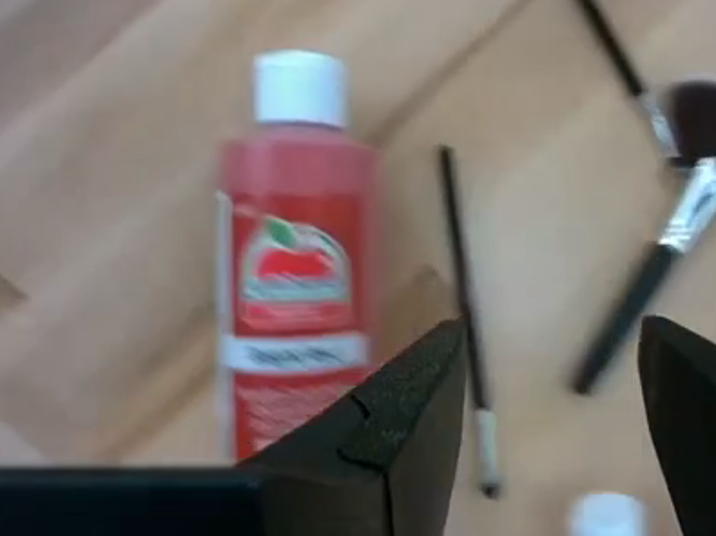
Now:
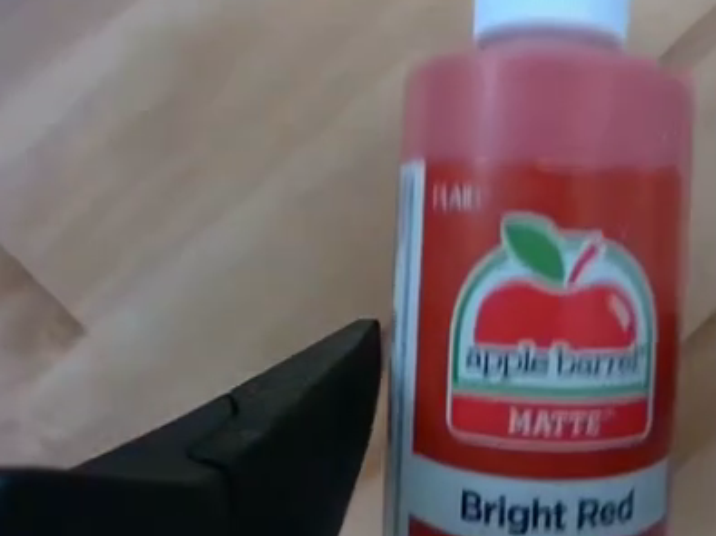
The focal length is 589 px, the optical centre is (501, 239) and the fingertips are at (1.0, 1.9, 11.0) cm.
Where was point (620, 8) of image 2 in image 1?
[336, 111]
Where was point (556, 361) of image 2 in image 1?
[293, 285]
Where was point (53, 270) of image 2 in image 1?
[5, 260]
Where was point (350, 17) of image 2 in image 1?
[193, 99]
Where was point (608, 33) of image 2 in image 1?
[328, 124]
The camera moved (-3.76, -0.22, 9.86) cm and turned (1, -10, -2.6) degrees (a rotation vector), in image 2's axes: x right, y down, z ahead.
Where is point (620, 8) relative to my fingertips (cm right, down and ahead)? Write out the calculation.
Match in image 1: (336, 111)
Lens distortion: small
With the camera's turn undone = (336, 111) rotated by (-1, 10, 2.6) degrees = (449, 121)
Disparity in x = 449 − 620 = -171 px
Pixels from centre = 449 − 501 = -52 px
Depth = (focal length × move right − pixels from centre × move ahead) ÷ disparity = (589 × (-3.76) − (-52) × 9.86) ÷ (-171) = (-2214.64 − (-512.72)) ÷ (-171) = -1701.92 ÷ (-171) = 10.0 cm
Right of the camera = (x − centre x) × depth ÷ focal length = (620 − 501) × 10.0 ÷ 589 = 2.0 cm
Down from the camera = (y − centre y) × depth ÷ focal length = (8 − 239) × 10.0 ÷ 589 = -3.9 cm
From the fingertips = (right, down, depth) − fingertips = (2.0, -3.9, 10.0) − (1.0, 1.9, 11.0) = (1.0, -5.8, -1.0) cm
If I closed now, would that point be between the fingertips? no
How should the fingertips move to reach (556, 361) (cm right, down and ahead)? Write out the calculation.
Match in image 1: (293, 285)
Lens distortion: small
With the camera's turn undone = (293, 285) rotated by (-1, 10, 2.6) degrees = (401, 286)
Disparity in x = 401 − 556 = -155 px
Pixels from centre = 401 − 501 = -100 px
Depth = (focal length × move right − pixels from centre × move ahead) ÷ disparity = (589 × (-3.76) − (-100) × 9.86) ÷ (-155) = (-2214.64 − (-986)) ÷ (-155) = -1228.64 ÷ (-155) = 7.9 cm
Right of the camera = (x − centre x) × depth ÷ focal length = (556 − 501) × 7.9 ÷ 589 = 0.7 cm
Down from the camera = (y − centre y) × depth ÷ focal length = (361 − 239) × 7.9 ÷ 589 = 1.6 cm
From the fingertips = (right, down, depth) − fingertips = (0.7, 1.6, 7.9) − (1.0, 1.9, 11.0) = (-0.3, -0.3, -3.1) cm
If I closed now, would that point be between the fingertips? maybe
